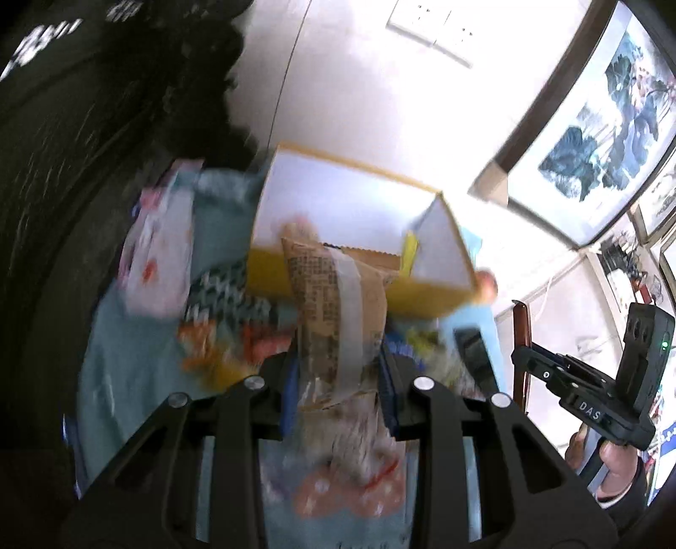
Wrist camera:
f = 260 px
depth at the point at (226, 125): 358 millimeters
the point at (140, 206) camera depth: 276 millimeters
depth at the point at (254, 334): 306 millimeters
estimated depth of the point at (373, 485): 247 millimeters
distance from camera to the point at (164, 178): 348 millimeters
the point at (350, 170) distance from lens: 428 millimeters
the point at (276, 337) camera distance: 306 millimeters
